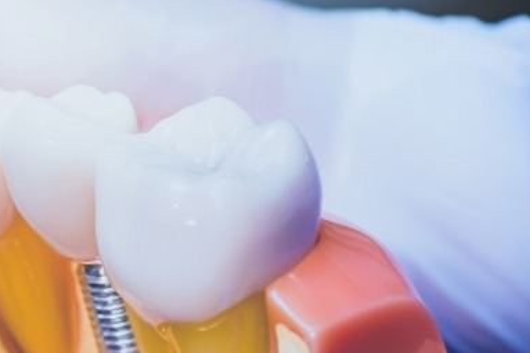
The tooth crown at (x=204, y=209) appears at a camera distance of 11 inches.
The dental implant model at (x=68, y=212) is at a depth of 12 inches.
